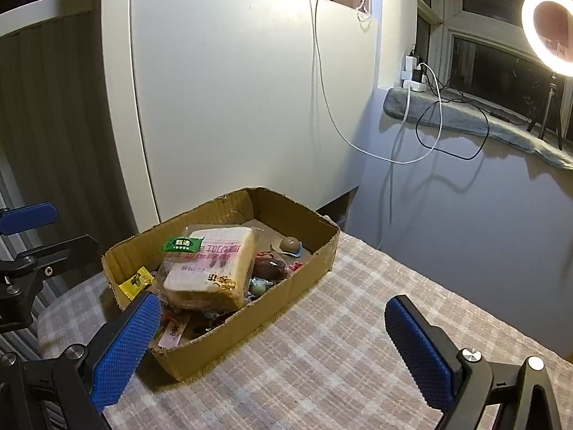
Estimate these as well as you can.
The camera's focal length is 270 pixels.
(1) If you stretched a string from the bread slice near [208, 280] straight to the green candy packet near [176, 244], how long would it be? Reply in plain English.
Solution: Roughly 63 mm.
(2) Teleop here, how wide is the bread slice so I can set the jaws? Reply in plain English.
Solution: It's about 80 mm across.
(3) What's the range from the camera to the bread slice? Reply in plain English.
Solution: It's 243 mm away.
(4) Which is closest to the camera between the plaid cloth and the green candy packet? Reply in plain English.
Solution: The plaid cloth sits closer.
